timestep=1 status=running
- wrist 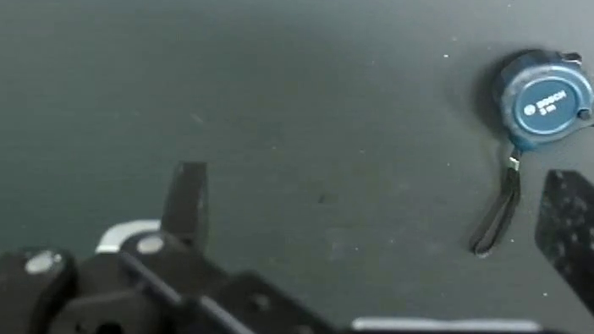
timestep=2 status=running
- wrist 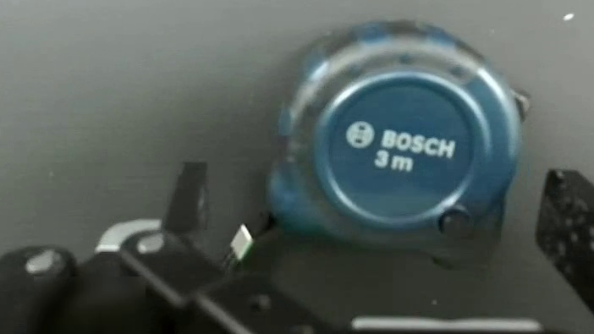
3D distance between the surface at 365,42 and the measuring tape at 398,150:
28 mm
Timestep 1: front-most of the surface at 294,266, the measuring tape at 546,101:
the measuring tape at 546,101
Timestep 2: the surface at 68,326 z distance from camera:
108 mm
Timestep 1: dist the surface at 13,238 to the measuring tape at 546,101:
464 mm
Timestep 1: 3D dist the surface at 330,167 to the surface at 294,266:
101 mm
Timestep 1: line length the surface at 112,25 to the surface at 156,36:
35 mm
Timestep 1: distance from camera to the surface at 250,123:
485 mm
